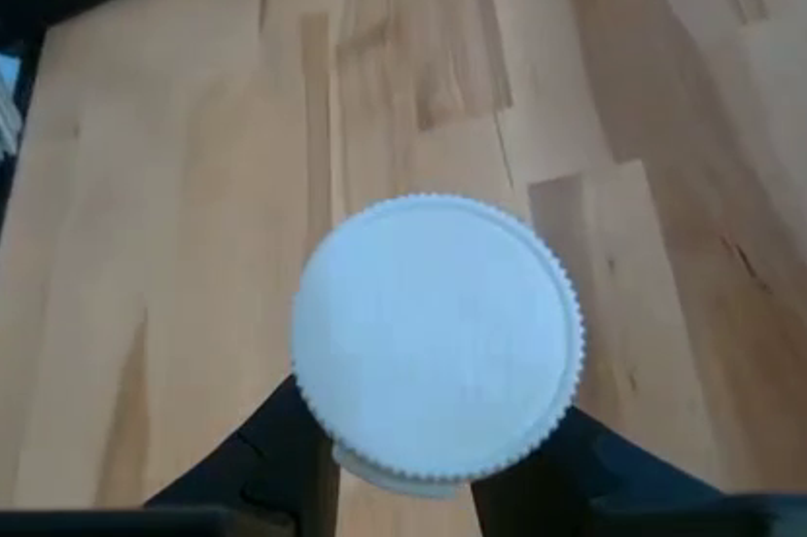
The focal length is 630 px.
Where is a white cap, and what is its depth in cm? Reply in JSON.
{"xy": [436, 316], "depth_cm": 6.1}
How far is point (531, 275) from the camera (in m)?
0.062
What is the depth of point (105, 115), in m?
0.391
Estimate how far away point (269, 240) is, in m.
0.302
